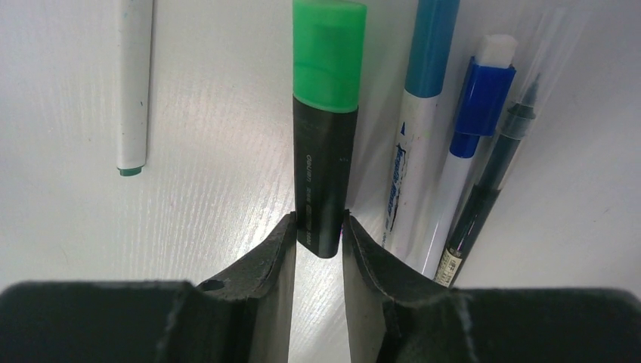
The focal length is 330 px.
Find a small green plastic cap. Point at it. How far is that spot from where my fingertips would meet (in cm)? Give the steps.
Where the fingertips would meet: pixel (319, 218), depth: about 14.9 cm
Small green plastic cap: pixel (328, 19), depth: about 9.5 cm
Ahead = object depth - fingertip depth = 9.5 - 14.9 = -5.4 cm
Right of the fingertips: about 0.3 cm
Down from the fingertips: about -6.4 cm
Distance = sqrt(ahead^2 + right^2 + down^2) = sqrt((-5.4)^2 + 0.3^2 + (-6.4)^2) = 8.4 cm
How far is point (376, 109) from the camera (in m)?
0.12
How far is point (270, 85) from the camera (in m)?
0.13
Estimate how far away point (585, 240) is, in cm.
13.3
